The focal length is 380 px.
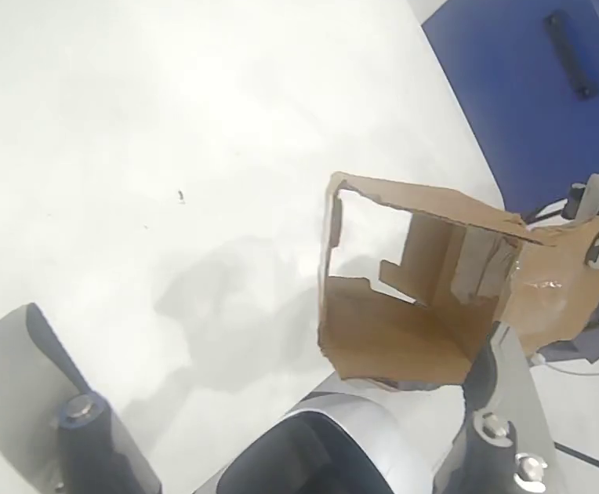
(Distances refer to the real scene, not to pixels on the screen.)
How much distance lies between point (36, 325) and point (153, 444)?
21.7cm

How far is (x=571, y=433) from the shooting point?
177.0 cm

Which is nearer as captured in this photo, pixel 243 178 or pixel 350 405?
pixel 243 178

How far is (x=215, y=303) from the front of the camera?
31.8 centimetres

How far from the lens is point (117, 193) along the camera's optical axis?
30.4 centimetres

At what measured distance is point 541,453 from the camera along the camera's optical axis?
0.254 ft

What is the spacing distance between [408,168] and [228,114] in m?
0.253

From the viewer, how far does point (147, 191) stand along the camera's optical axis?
318mm

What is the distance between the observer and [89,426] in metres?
0.068

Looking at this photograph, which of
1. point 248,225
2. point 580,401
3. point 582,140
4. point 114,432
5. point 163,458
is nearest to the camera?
point 114,432

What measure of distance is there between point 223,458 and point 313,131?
0.349 m

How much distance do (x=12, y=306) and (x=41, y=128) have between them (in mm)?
136

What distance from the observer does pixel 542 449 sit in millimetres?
78

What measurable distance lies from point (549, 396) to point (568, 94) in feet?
5.707

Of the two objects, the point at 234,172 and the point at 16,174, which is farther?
the point at 234,172

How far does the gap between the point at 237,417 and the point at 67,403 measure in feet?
0.811

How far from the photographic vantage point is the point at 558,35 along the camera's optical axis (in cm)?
60.1

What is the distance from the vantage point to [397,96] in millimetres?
558

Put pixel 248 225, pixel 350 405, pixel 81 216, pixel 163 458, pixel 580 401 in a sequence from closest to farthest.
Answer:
pixel 163 458 < pixel 81 216 < pixel 248 225 < pixel 350 405 < pixel 580 401

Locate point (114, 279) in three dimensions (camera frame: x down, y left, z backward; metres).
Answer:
(0.024, 0.140, -0.280)

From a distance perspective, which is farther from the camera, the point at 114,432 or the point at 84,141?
the point at 84,141

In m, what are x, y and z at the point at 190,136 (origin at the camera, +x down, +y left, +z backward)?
(-0.100, 0.099, -0.357)

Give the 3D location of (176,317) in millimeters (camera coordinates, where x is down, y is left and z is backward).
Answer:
(56, 99, -296)
